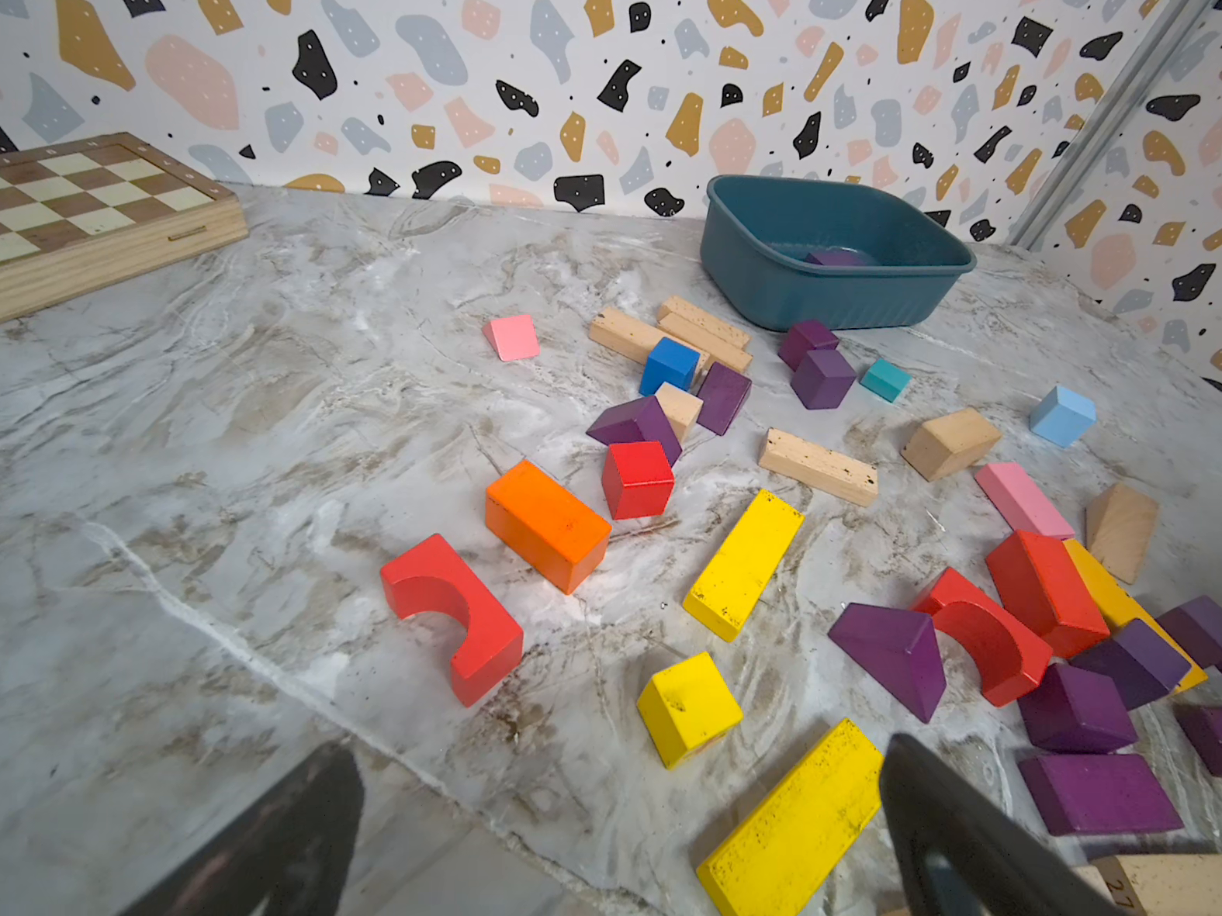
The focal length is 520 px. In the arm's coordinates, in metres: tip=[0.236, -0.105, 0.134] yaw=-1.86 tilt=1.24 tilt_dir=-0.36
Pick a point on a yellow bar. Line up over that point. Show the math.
Yellow bar: pixel (771, 863)
Going straight down, the gripper lands at: (551, 874)
Gap right in the picture: about 0.075 m
Gap up in the picture: about 0.003 m
Picture right, in the arm's axes = (cos(yaw), sin(yaw)) = (cos(-1.86), sin(-1.86)) = (-0.285, -0.958)
Picture up, in the arm's axes = (-sin(yaw), cos(yaw)) = (0.958, -0.285)
Move = gap right * picture right + gap up * picture up = 0.075 * (-0.285, -0.958) + 0.003 * (0.958, -0.285) = (-0.019, -0.073) m
Goal = tip + move = (0.236, -0.105) + (-0.019, -0.073) = (0.217, -0.178) m
Length of the move = sqrt((-0.019)^2 + (-0.073)^2) = 0.075 m
Lined up before the move (within 0.02 m)? 0.075 >= 0.02, so no
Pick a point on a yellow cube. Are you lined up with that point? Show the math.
Yellow cube: pixel (688, 705)
Going straight down, the gripper lands at: (551, 874)
Gap right in the picture: about 0.045 m
Gap up in the picture: about 0.047 m
Picture right, in the arm's axes = (cos(yaw), sin(yaw)) = (cos(-1.86), sin(-1.86)) = (-0.285, -0.958)
Picture up, in the arm's axes = (-sin(yaw), cos(yaw)) = (0.958, -0.285)
Move = gap right * picture right + gap up * picture up = 0.045 * (-0.285, -0.958) + 0.047 * (0.958, -0.285) = (0.032, -0.057) m
Goal = tip + move = (0.236, -0.105) + (0.032, -0.057) = (0.268, -0.162) m
Length of the move = sqrt(0.032^2 + (-0.057)^2) = 0.065 m
Lined up (within 0.02 m)? 0.065 >= 0.02, so no
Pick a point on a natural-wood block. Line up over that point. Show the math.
Natural-wood block: pixel (952, 440)
Going straight down, the gripper lands at: (551, 874)
Gap right in the picture: about 0.245 m
Gap up in the picture: about 0.224 m
Picture right, in the arm's axes = (cos(yaw), sin(yaw)) = (cos(-1.86), sin(-1.86)) = (-0.285, -0.958)
Picture up, in the arm's axes = (-sin(yaw), cos(yaw)) = (0.958, -0.285)
Move = gap right * picture right + gap up * picture up = 0.245 * (-0.285, -0.958) + 0.224 * (0.958, -0.285) = (0.145, -0.299) m
Goal = tip + move = (0.236, -0.105) + (0.145, -0.299) = (0.381, -0.404) m
Length of the move = sqrt(0.145^2 + (-0.299)^2) = 0.332 m
Lined up before the move (within 0.02 m)? 0.332 >= 0.02, so no
